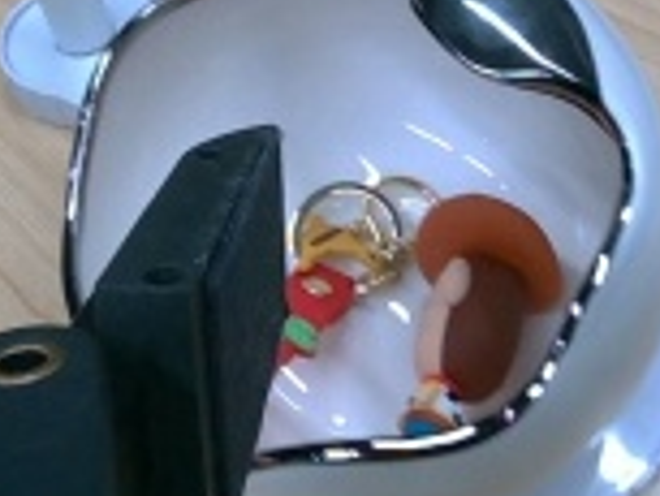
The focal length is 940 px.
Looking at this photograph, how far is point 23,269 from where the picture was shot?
291mm

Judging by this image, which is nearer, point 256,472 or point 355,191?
point 256,472

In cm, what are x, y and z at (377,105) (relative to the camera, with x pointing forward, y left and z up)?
(24.3, -1.3, 3.7)

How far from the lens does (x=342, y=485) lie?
16.5 centimetres

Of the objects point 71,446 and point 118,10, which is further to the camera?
point 118,10

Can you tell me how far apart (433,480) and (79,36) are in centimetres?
20.8

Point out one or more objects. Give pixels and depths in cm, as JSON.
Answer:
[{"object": "bowl", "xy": [364, 62], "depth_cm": 23.8}]

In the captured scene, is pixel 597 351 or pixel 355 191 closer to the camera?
pixel 597 351

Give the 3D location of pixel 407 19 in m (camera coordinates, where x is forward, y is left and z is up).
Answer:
(0.225, -0.019, 0.056)

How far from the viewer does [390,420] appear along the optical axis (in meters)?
0.23

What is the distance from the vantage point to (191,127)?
0.24 meters

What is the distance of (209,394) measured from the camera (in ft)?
0.26

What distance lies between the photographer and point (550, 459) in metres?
0.17

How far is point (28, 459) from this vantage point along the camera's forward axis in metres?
0.06

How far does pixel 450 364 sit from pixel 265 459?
0.187 ft

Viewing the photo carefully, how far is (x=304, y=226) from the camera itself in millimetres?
249

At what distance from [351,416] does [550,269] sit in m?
0.06
